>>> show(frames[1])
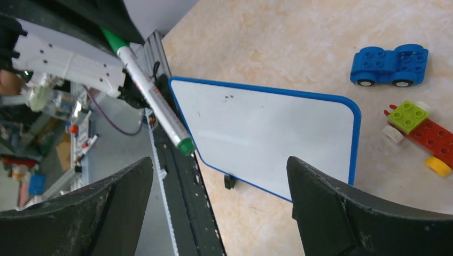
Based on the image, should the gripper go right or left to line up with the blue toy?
right
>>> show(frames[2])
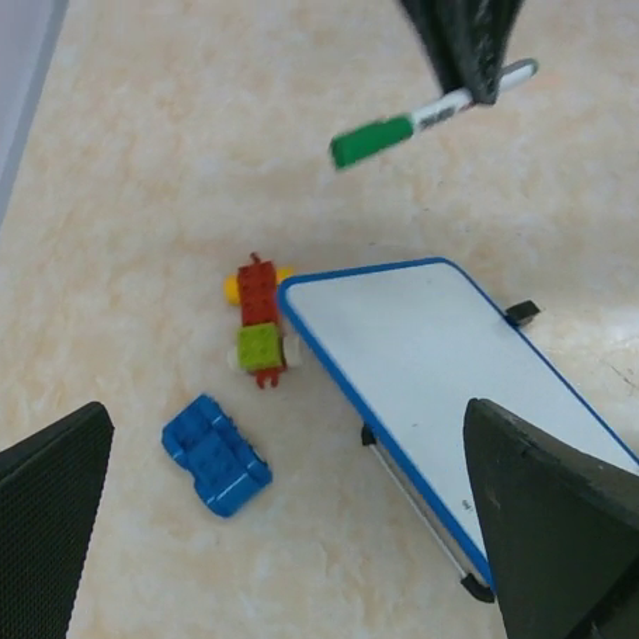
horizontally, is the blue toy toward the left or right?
left
